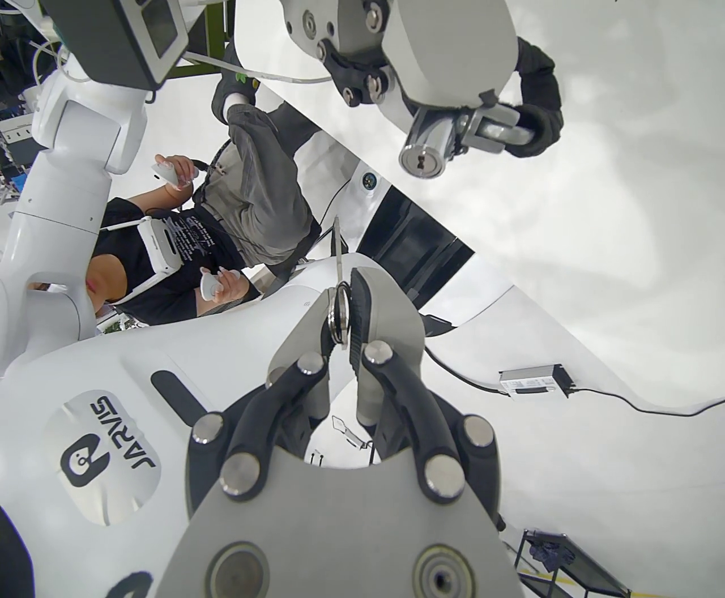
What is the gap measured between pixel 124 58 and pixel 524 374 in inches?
59.03

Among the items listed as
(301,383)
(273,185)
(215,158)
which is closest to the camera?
(301,383)

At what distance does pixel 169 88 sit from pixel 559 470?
3.45 meters

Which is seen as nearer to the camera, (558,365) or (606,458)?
(558,365)

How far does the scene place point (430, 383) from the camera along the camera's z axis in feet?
5.78

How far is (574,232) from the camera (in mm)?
334

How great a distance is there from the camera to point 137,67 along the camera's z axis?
88 mm

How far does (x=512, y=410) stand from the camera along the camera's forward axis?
1440 millimetres

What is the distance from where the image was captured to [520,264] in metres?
0.40

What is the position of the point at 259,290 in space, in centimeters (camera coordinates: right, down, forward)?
(-42.1, 0.1, 124.4)

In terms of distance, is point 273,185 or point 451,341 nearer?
point 273,185

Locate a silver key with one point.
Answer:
(340,267)

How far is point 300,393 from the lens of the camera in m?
0.08

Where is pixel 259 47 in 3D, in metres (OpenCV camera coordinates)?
(-0.167, -0.449, 0.471)

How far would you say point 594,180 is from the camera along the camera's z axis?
0.962 ft

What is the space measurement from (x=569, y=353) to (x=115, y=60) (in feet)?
4.69

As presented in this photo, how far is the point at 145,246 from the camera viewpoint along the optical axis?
0.72m

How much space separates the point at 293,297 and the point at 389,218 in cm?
54.6
